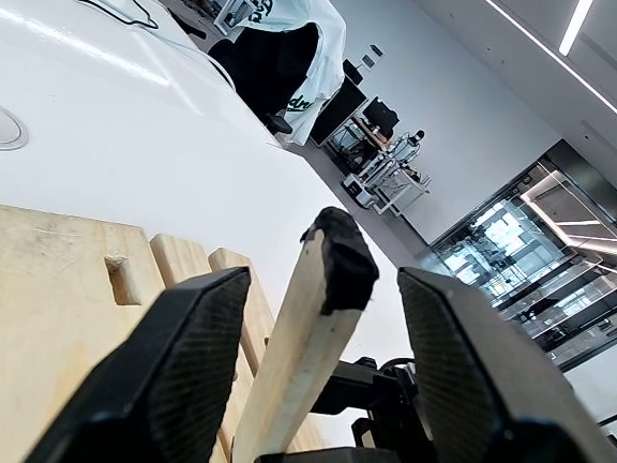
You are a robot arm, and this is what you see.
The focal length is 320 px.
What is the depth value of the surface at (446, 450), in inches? It's about 2.4 inches away.
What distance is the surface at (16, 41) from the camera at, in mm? Roughly 339 millimeters from the viewpoint.
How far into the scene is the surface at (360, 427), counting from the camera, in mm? 163 millimeters.
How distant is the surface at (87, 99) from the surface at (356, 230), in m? Straight line: 0.379 meters.
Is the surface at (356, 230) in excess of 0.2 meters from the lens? No
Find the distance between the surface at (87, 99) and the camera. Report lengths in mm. Estimated at 352 millimeters.
